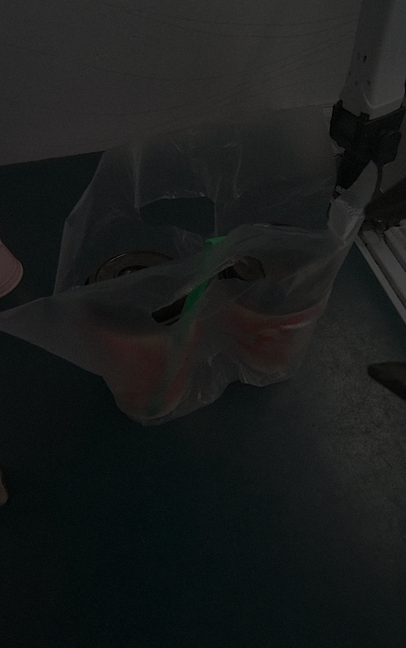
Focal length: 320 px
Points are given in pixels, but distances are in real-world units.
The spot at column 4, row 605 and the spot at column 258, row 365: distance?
About 29.6cm apart.
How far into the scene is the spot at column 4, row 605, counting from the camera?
Around 30.3cm.
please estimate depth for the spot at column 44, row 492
34.3cm from the camera.
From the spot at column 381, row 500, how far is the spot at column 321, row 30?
Estimated: 77.6cm.
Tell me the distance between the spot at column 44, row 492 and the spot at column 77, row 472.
3.4cm
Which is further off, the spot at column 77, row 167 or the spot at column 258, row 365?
That would be the spot at column 77, row 167.
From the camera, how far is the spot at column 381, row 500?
31.5cm from the camera.
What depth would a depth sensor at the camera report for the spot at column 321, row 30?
Depth: 55.2cm.
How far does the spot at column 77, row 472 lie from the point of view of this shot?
Close to 34.9cm.
